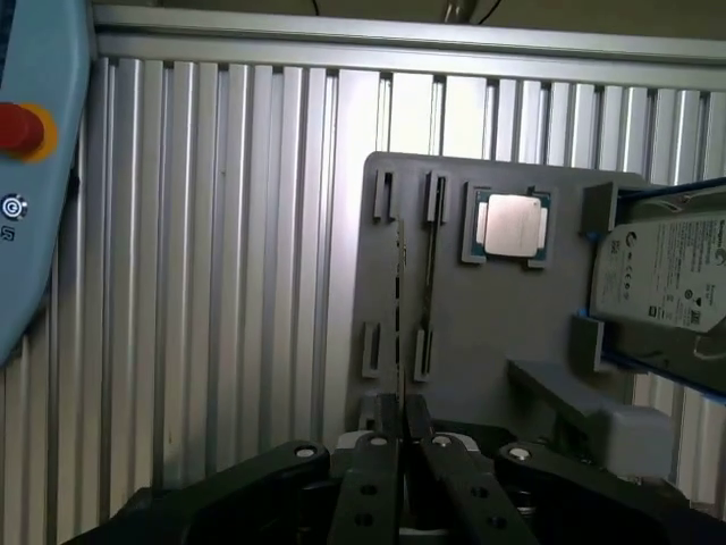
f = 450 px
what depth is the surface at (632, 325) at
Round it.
27 centimetres.
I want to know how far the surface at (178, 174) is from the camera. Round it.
33 centimetres.
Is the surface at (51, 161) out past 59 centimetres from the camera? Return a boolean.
False
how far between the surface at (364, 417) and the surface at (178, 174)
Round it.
22 centimetres.
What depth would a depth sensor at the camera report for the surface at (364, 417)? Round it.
32 centimetres.
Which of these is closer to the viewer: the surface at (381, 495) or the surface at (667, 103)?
The surface at (381, 495).
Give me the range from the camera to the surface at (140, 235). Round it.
33 centimetres.
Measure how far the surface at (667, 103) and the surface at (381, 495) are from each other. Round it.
38 centimetres.
